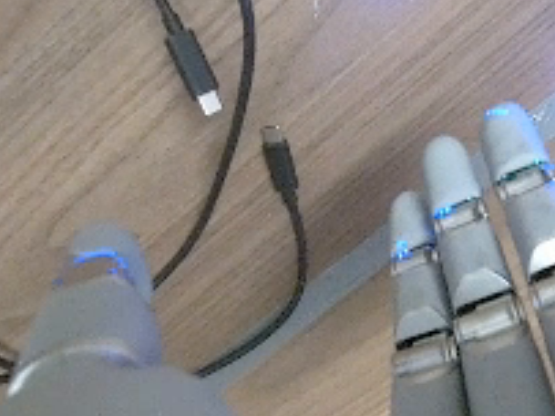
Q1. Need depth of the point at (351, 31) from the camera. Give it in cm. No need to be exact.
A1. 26

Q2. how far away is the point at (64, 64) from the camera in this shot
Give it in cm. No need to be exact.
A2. 26

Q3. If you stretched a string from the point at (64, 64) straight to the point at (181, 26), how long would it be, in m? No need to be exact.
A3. 0.05

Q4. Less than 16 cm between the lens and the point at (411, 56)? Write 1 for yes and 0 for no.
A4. 0

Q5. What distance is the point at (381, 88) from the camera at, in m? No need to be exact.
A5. 0.27

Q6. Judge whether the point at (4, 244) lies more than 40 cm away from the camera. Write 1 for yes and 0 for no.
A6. 0

